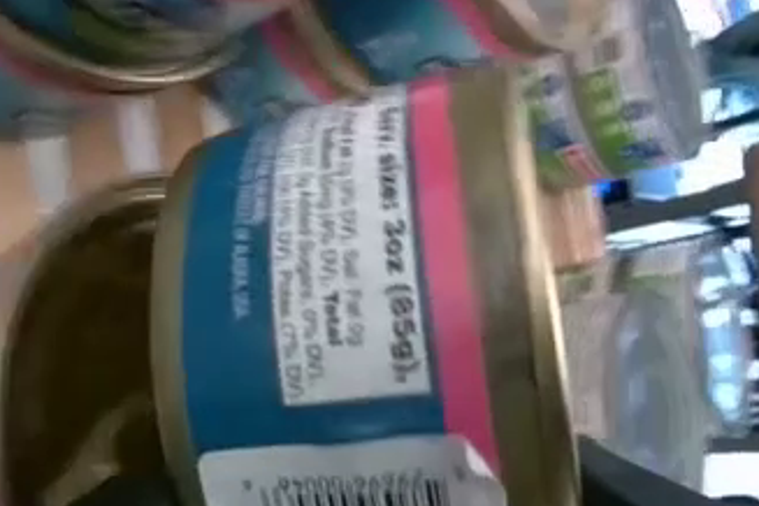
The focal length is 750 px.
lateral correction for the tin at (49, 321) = Left: 1.8 in
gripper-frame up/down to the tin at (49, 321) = Up: 0.9 in
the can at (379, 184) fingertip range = 1.9 in
